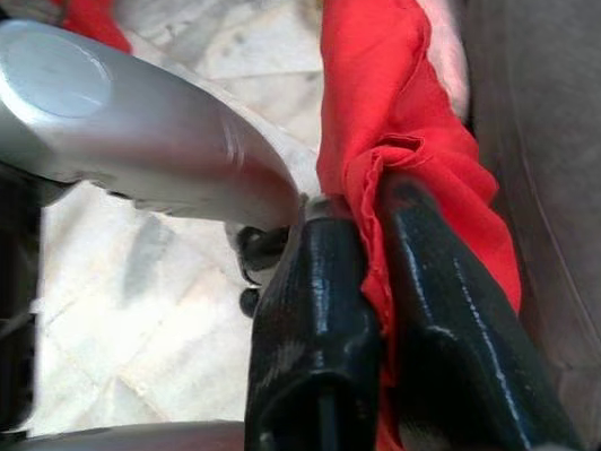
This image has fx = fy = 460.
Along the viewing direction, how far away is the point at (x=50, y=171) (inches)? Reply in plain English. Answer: From the viewpoint of this photo, the point at (x=50, y=171) is 10.6 in away.
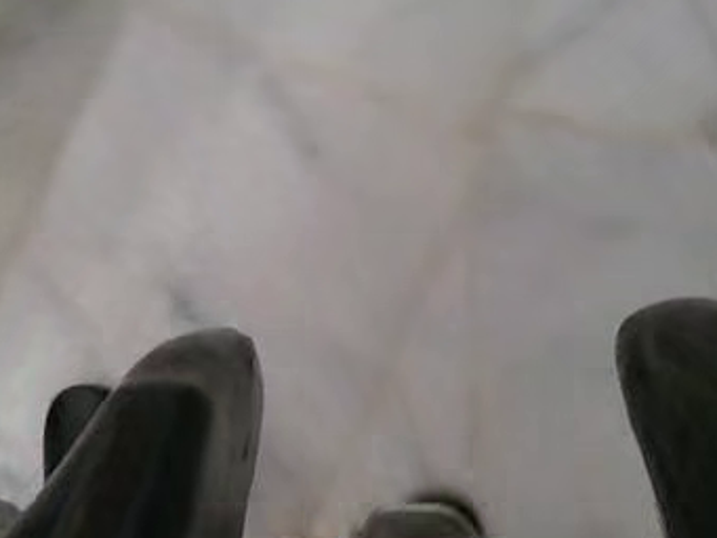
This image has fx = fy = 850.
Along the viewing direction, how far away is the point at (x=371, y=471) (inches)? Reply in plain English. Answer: From the viewpoint of this photo, the point at (x=371, y=471) is 25.0 in away.
